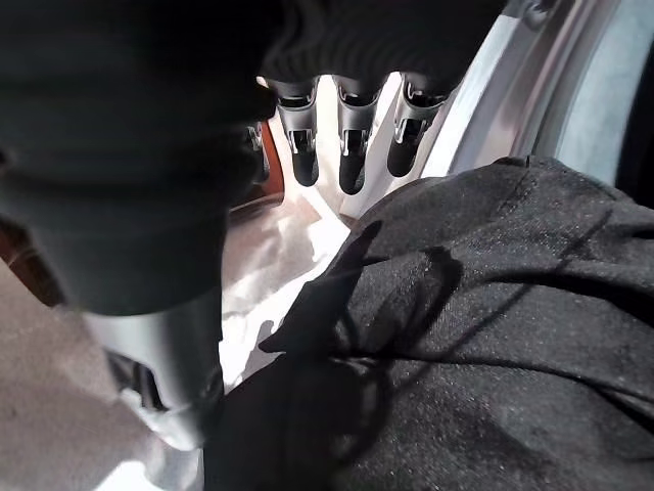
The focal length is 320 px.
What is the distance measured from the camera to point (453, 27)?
68mm

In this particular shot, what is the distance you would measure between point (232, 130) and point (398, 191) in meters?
0.143

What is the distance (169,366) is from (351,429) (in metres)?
0.059

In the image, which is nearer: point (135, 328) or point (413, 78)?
point (135, 328)

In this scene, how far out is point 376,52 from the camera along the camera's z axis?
0.229 ft

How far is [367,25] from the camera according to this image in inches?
2.50

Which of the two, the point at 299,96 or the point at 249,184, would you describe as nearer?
the point at 249,184

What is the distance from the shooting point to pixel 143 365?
77mm

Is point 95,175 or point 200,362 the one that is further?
point 200,362

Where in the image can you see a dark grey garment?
(491,308)

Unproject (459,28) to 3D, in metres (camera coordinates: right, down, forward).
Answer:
(0.032, -0.050, 0.069)

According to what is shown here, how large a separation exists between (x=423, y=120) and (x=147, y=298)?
0.397 ft

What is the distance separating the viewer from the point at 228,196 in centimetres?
6.3

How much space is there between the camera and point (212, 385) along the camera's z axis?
90 mm

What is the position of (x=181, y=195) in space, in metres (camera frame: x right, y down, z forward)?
(-0.023, -0.011, 0.057)

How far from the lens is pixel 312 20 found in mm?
60

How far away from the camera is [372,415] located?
0.329ft
